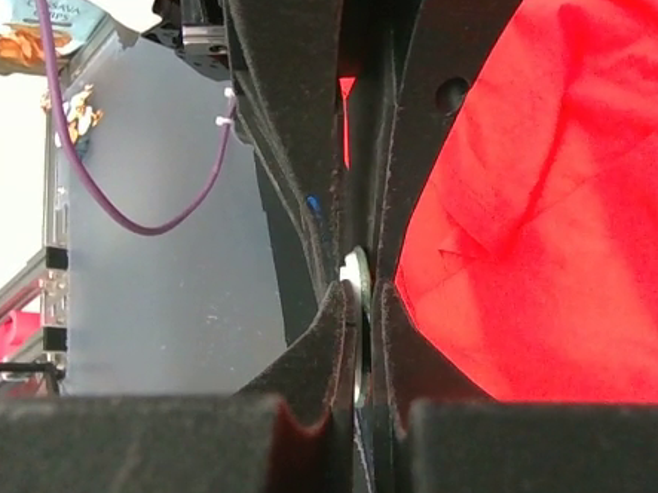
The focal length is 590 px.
Q: Is pixel [321, 334] more remote from the camera than pixel [456, 263]? Return a boolean.
A: False
Q: For this image, determine the depth of pixel [54, 3]. In mm, please.
A: 790 millimetres.
Q: Determine whether pixel [119, 170] or pixel [263, 37] is closer to the camera.
A: Pixel [263, 37].
Q: dist pixel [456, 263] to pixel [54, 3] in mm?
A: 707 millimetres.
Q: What's the camera depth reading for pixel [355, 11] in mm?
A: 131 millimetres.
